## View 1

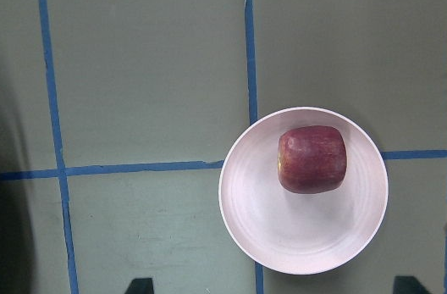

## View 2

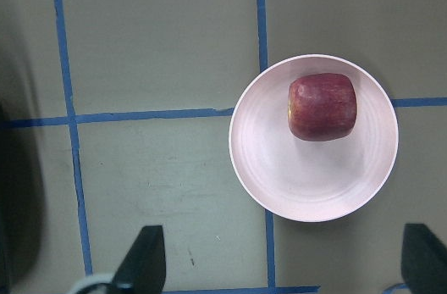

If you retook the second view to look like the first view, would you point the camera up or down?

up

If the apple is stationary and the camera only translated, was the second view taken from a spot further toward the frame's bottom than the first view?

yes

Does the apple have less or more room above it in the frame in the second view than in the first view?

less

